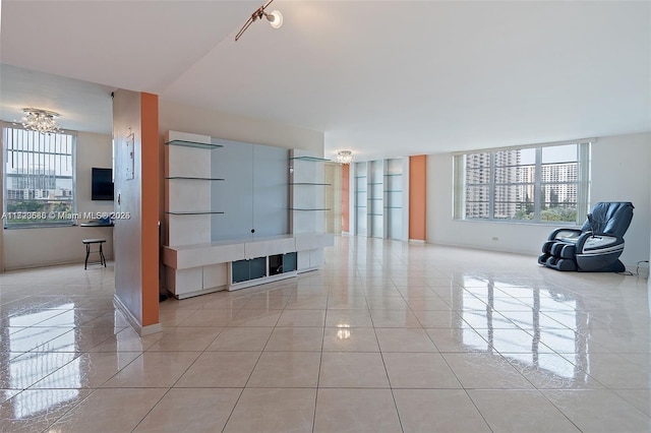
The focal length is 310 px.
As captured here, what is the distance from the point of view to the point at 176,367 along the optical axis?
2568mm

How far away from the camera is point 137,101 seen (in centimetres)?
326

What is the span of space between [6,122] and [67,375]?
6.22 metres

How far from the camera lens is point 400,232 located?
1104 cm

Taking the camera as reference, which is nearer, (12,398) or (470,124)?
(12,398)

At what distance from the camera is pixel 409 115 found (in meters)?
5.38

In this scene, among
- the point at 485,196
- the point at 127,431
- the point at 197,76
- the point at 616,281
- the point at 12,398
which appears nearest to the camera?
the point at 127,431

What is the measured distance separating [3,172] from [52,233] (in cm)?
140

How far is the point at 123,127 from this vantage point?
3.80m

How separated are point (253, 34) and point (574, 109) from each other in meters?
5.11

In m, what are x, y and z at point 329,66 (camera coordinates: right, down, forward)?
(0.04, -1.64, 3.42)

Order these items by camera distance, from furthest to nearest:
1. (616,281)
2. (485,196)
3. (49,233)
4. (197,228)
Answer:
(485,196) → (49,233) → (616,281) → (197,228)

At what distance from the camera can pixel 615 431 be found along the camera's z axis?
6.14 ft

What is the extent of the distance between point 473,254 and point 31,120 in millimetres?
9559

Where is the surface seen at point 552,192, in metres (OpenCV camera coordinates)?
(5.78, -0.61, 7.96)

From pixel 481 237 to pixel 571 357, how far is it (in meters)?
6.71

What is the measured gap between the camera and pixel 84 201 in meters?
7.02

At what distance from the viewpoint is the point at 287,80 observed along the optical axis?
12.6 feet

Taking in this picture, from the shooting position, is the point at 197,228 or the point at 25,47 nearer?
the point at 25,47

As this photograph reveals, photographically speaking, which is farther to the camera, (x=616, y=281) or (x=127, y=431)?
(x=616, y=281)

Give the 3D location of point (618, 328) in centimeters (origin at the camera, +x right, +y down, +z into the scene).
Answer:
(320, 123, 342)

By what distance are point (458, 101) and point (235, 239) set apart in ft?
13.3

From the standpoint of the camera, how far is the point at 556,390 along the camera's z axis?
228 centimetres
